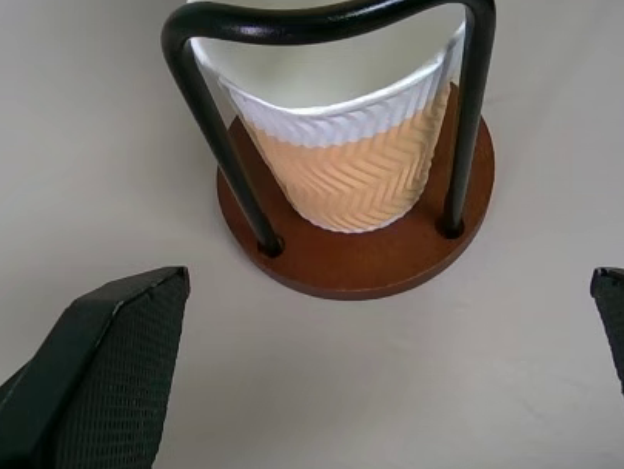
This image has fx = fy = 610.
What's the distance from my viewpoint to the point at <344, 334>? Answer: Depth: 8.2 in.
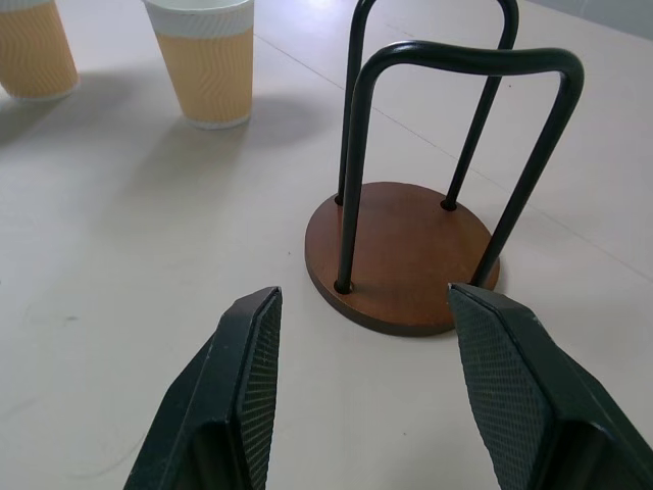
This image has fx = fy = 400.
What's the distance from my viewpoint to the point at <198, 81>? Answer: Depth: 10.9 in.
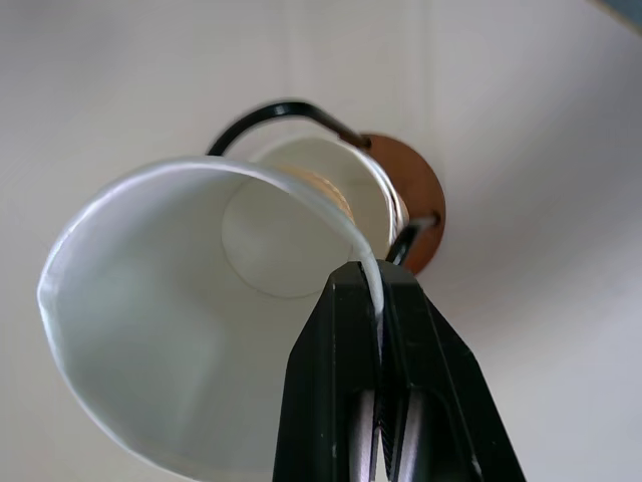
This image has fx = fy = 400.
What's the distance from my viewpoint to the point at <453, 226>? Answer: Depth: 9.6 in.
